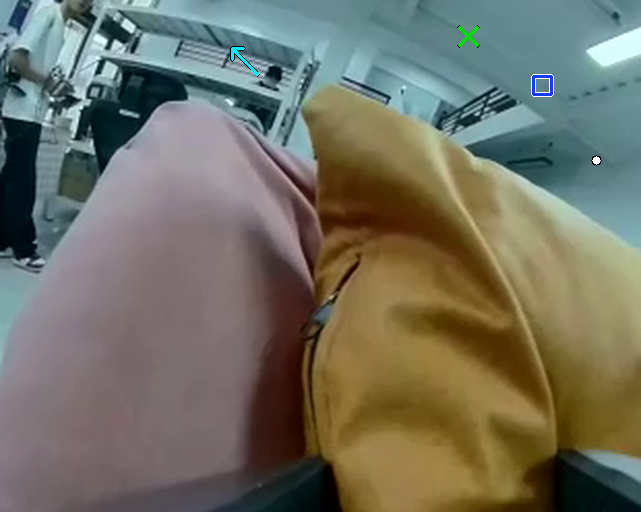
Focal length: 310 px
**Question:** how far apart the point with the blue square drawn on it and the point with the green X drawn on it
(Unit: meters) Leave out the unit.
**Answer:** 0.99

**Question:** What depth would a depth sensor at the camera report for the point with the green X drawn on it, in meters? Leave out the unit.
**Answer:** 2.68

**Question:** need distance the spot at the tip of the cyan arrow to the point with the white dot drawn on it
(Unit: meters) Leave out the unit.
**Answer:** 4.52

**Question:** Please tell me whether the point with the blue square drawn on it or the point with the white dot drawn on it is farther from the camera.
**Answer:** point with the white dot drawn on it

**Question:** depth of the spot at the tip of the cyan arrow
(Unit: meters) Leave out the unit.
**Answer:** 2.88

